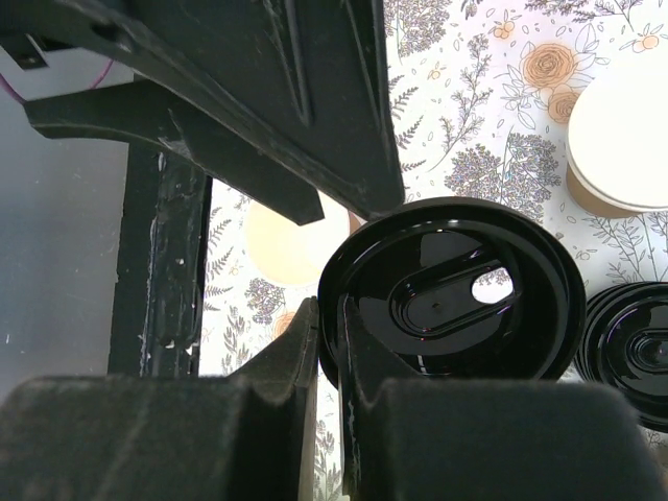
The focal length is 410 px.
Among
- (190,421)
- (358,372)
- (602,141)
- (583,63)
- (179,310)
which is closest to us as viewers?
(190,421)

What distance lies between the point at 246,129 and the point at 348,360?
0.060 meters

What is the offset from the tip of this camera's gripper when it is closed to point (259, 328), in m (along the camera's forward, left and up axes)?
(0.263, 0.074, -0.054)

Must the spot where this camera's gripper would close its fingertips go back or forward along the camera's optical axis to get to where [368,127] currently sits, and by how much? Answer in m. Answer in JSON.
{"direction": "back", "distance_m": 0.039}

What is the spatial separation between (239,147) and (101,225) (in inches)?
16.85

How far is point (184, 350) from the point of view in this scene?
446mm

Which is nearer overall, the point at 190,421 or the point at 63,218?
the point at 190,421

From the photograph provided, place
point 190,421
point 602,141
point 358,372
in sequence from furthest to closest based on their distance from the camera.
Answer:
1. point 602,141
2. point 358,372
3. point 190,421

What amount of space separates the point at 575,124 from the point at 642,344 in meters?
0.141

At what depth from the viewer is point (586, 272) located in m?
0.314

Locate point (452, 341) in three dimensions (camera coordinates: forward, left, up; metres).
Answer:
(0.154, -0.044, -0.033)

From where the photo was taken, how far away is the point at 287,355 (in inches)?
3.63

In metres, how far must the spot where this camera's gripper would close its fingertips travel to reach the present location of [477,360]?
0.060

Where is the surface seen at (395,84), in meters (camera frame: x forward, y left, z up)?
(0.390, -0.058, 0.163)

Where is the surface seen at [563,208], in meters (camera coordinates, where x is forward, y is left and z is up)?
(0.325, -0.183, 0.037)

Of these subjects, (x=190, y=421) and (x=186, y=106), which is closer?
(x=190, y=421)

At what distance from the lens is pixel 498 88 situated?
0.355 meters

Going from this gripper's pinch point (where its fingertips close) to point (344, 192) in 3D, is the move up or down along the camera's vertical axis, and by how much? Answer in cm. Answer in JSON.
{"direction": "up", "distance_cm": 3.6}

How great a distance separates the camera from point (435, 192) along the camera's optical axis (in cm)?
36.3

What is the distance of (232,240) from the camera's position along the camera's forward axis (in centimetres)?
43.5

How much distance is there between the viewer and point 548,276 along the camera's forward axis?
129 mm

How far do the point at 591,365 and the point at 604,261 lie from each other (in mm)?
97

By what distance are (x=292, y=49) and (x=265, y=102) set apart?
0.56 inches

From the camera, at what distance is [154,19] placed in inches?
3.35

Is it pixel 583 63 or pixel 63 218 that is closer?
pixel 583 63

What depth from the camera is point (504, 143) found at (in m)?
0.347

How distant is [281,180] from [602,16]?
330 millimetres
